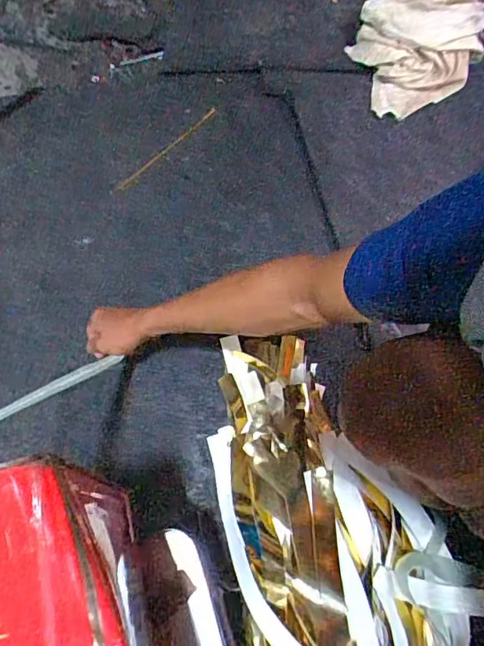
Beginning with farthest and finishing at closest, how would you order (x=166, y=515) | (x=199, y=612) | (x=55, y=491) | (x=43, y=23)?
1. (x=43, y=23)
2. (x=166, y=515)
3. (x=199, y=612)
4. (x=55, y=491)

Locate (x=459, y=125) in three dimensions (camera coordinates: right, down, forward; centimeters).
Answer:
(42.4, -38.7, 90.9)

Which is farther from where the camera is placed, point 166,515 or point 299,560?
point 166,515

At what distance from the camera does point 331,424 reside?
0.660 m

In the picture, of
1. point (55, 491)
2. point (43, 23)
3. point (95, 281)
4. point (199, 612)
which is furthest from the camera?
point (43, 23)

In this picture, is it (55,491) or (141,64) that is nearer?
(55,491)

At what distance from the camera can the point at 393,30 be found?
847 millimetres

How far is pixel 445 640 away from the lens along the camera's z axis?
1.967 feet

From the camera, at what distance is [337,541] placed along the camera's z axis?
59.1 centimetres

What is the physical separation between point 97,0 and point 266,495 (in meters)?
1.045

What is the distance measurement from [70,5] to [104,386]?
863mm

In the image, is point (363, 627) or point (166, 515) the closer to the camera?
point (363, 627)

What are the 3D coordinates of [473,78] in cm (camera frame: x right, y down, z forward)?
(44.3, -46.9, 88.6)

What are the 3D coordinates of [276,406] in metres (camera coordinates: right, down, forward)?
(0.047, 0.112, 0.645)

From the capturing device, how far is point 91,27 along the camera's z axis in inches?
42.07

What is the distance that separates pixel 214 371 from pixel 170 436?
0.115 m

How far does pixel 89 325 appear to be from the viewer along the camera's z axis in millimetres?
667

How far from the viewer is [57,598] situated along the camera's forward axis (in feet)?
0.729

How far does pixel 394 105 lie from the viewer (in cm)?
86.3

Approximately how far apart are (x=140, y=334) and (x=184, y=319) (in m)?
0.075

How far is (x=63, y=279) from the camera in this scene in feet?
2.569

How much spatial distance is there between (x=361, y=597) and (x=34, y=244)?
0.694 meters

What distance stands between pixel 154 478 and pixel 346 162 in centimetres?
65.6
